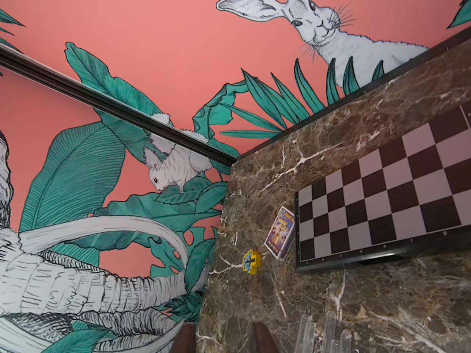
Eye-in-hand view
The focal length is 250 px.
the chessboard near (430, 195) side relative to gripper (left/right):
right
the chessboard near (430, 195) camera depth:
11.4 in
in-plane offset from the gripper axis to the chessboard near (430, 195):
right 9.3 in, down 2.0 in
